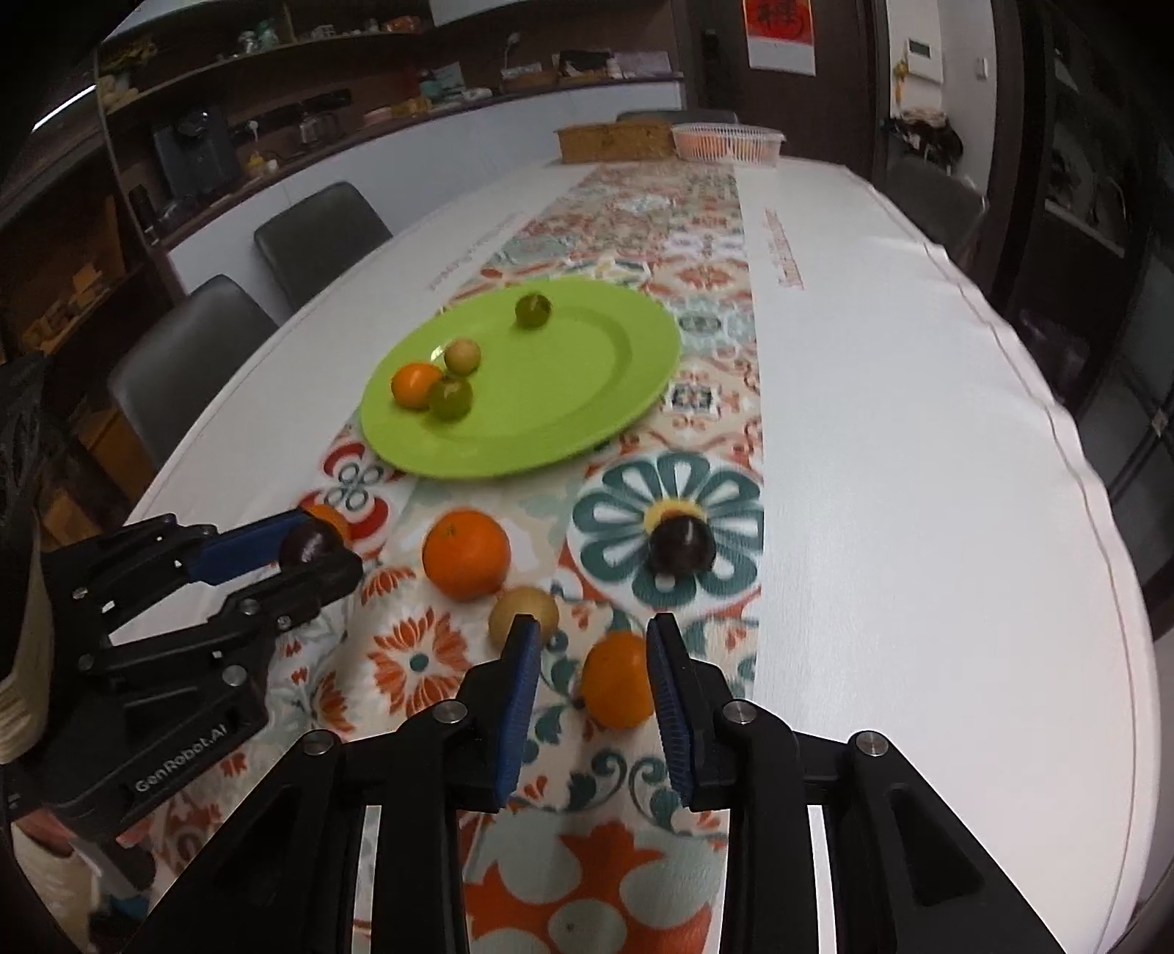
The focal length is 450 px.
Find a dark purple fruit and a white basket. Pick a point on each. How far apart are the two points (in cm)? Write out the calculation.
Dark purple fruit: pixel (682, 548), depth ≈ 18.0 cm
White basket: pixel (698, 140), depth ≈ 72.3 cm
Offset across the image ≈ 82.8 cm
Depth offset = 72.3 − 18.0 = 54.3 cm
Distance = √(offset across the image² + depth offset²) = √(82.8² + 54.3²) = 99.0 cm
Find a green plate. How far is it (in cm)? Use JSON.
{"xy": [560, 385], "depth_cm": 27.9}
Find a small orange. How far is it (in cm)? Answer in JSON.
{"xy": [467, 548], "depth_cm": 18.3}
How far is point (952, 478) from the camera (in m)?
0.203
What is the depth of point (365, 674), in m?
0.182
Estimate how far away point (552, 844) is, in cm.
13.2
